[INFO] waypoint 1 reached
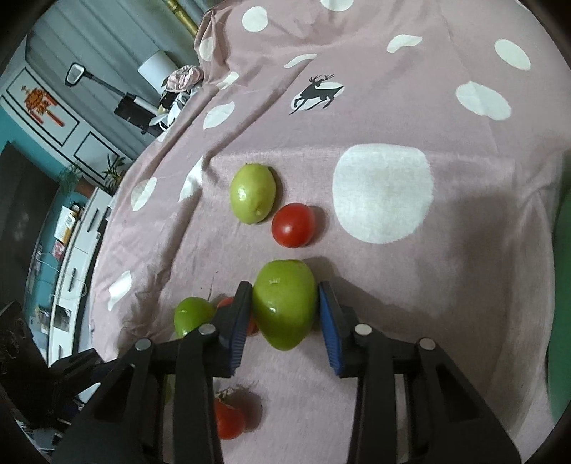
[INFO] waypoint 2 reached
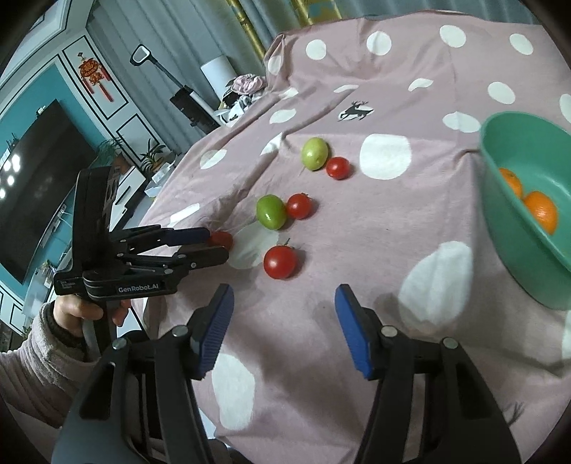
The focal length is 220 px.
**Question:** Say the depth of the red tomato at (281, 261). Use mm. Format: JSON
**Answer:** {"result_mm": 190}

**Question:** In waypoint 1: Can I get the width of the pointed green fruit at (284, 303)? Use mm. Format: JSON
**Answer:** {"result_mm": 33}

